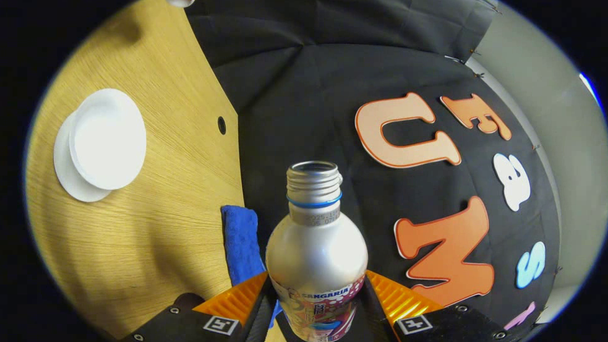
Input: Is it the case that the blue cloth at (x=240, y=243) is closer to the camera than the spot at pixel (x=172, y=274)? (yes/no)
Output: no
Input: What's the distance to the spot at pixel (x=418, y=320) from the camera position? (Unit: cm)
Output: 5.2 centimeters or so.
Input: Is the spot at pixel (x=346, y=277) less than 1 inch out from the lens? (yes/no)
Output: no
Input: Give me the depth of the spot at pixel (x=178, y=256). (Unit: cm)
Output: The camera is 20.1 centimeters from the spot at pixel (x=178, y=256).
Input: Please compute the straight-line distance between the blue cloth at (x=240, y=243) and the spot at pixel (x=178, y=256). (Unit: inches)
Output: ~6.2 inches
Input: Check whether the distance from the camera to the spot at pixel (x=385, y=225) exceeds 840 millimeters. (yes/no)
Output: no
